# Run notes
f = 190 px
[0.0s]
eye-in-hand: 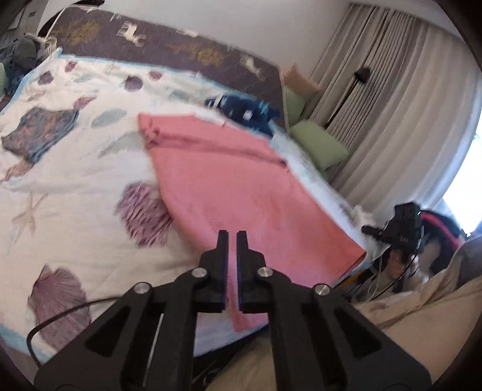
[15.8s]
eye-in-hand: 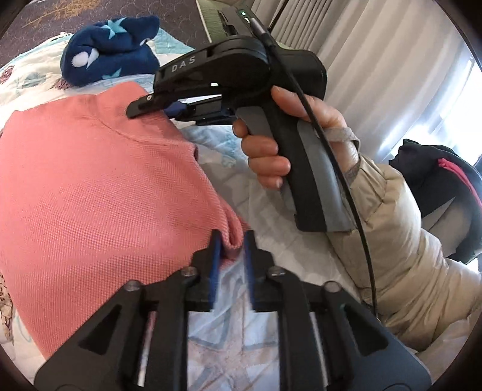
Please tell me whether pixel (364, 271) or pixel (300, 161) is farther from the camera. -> pixel (364, 271)
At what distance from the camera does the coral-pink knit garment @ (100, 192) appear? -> about 103 millimeters
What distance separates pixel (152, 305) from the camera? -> about 60 millimeters
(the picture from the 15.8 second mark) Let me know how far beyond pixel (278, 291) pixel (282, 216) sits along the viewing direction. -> about 109 millimeters
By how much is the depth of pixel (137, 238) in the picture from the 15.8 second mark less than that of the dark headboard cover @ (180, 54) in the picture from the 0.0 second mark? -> 841 millimeters
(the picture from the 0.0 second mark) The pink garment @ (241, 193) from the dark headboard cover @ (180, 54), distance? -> about 1146 millimeters
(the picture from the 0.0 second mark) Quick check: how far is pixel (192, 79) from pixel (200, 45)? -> about 418 millimeters
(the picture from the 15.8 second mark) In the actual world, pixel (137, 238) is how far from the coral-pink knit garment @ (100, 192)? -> about 43 millimeters
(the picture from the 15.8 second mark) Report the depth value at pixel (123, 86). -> about 166 millimeters
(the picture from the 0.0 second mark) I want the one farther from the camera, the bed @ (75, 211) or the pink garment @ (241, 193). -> the pink garment
